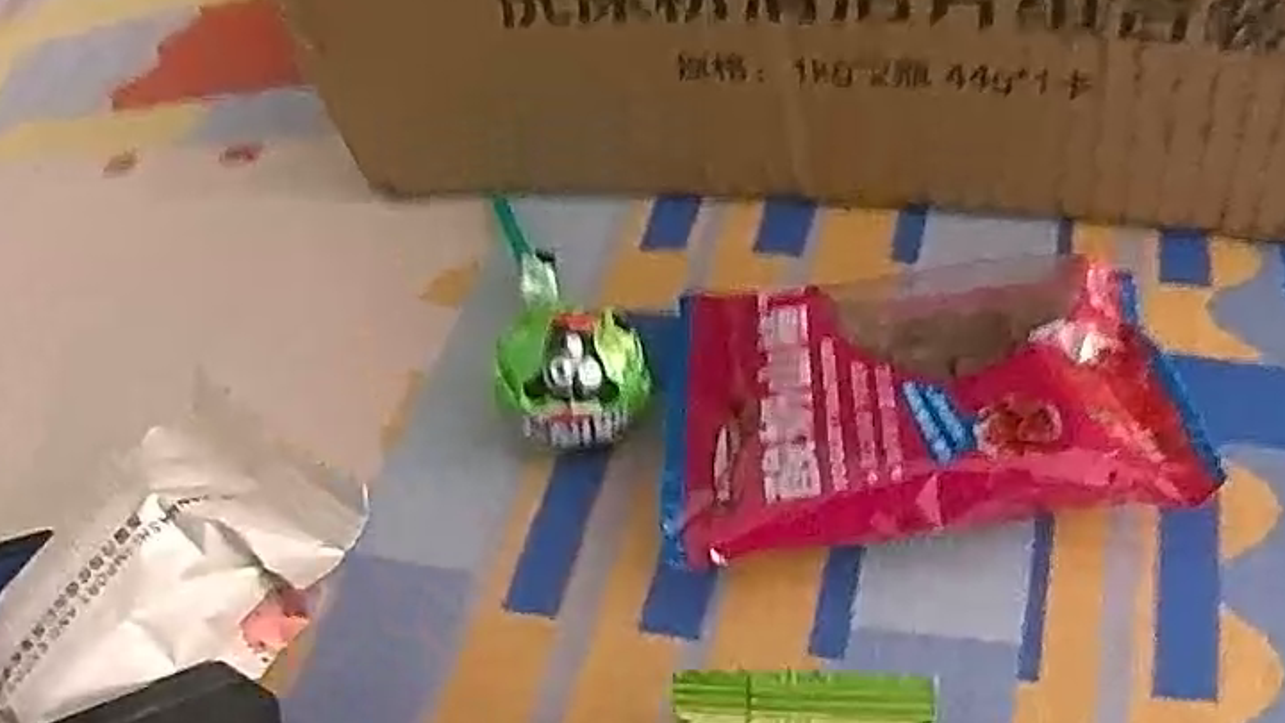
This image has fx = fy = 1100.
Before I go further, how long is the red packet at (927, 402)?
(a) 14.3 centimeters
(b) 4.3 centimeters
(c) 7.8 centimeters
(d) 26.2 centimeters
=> (c) 7.8 centimeters
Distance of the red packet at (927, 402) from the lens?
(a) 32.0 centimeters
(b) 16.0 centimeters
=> (b) 16.0 centimeters
